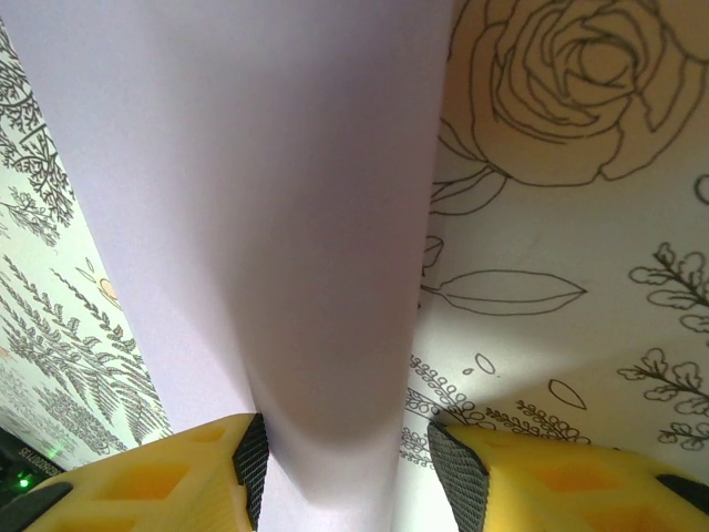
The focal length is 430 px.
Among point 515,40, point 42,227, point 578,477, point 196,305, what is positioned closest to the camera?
point 515,40

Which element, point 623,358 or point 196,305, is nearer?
point 623,358

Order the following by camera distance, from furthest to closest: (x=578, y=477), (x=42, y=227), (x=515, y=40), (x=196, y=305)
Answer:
(x=42, y=227)
(x=196, y=305)
(x=578, y=477)
(x=515, y=40)

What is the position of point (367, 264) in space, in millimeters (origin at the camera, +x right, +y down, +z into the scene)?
(1, 0, 69)

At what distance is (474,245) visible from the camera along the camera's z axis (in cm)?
6.2

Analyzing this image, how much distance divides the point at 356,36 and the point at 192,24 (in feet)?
0.084

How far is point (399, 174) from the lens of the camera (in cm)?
5.9

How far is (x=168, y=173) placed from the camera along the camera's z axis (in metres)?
0.079

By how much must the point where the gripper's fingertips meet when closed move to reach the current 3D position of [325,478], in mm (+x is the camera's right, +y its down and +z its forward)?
(-9, 17, 14)

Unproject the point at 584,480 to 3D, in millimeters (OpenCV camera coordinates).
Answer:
(35, 33, 66)

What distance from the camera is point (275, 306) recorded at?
0.270 feet

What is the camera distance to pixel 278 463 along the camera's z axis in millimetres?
115

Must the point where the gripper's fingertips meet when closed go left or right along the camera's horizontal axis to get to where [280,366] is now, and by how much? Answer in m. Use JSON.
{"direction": "left", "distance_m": 0.017}

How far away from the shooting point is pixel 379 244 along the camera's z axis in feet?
0.217

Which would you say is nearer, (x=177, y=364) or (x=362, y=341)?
(x=362, y=341)

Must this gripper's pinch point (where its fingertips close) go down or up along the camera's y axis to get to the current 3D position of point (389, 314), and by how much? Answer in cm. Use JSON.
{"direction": "up", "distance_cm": 2.7}

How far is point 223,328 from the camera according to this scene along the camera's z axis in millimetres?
97

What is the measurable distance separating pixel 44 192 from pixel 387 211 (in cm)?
9.8

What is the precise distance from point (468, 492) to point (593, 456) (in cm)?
2.3

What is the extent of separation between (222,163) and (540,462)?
2.78 inches

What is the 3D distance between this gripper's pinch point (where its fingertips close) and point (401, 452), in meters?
0.013

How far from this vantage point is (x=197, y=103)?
67 millimetres

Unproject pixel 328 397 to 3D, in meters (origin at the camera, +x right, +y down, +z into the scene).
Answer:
(-0.006, 0.027, 0.089)

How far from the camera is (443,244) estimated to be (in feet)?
0.210

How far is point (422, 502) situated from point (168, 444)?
6.5 centimetres

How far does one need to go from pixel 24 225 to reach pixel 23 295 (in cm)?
4.8
